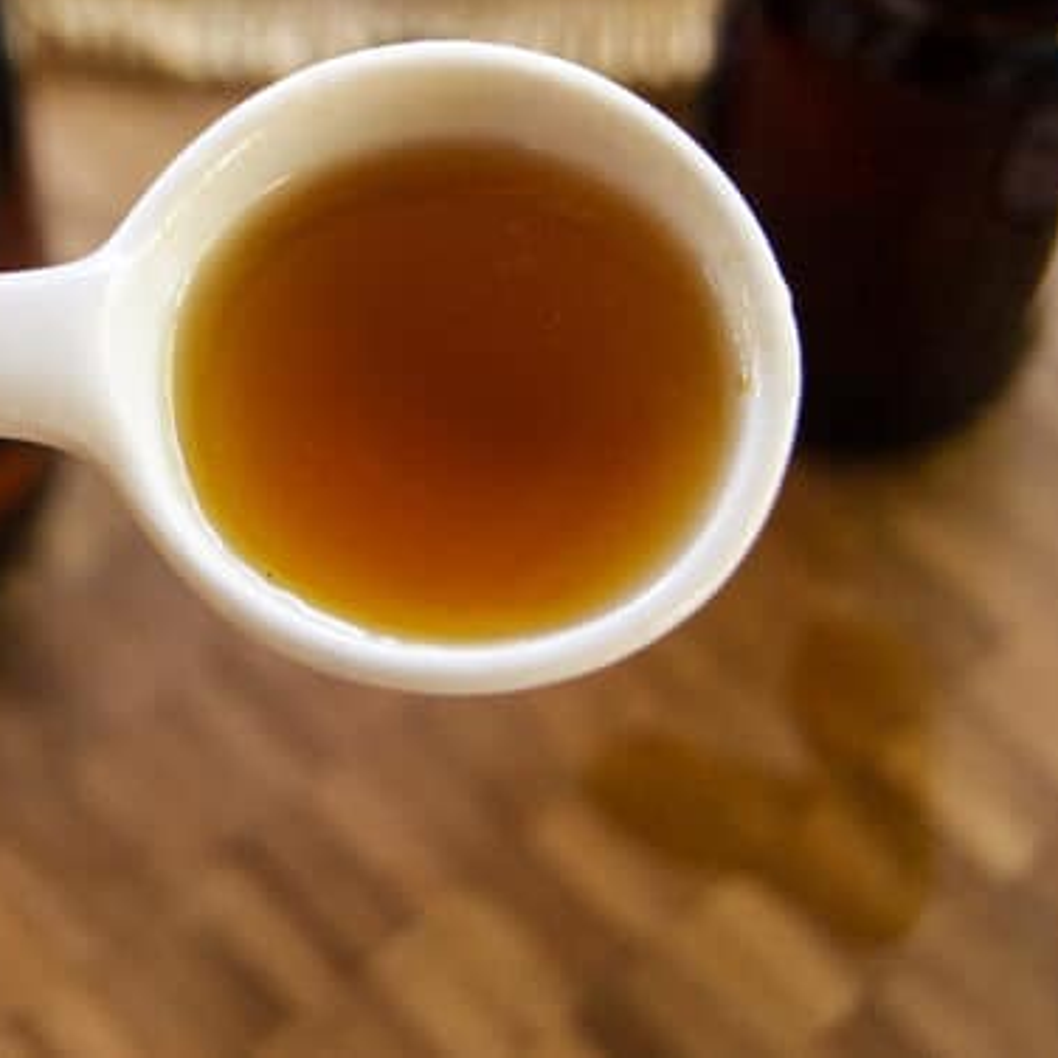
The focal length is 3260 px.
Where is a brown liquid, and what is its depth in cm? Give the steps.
Pixel: (451, 392)
Opposite edges: (175, 381), (733, 403)
Size in the image = sqrt((733 - 175)^2 + (403 - 381)^2) = 558 px
Actual size: about 3.6 cm
Depth = focal length * actual size / size in the image = 3260 * 3.6 / 558 = 21.0 cm
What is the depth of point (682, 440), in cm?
20.5
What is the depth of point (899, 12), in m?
0.23
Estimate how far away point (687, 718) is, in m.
0.24
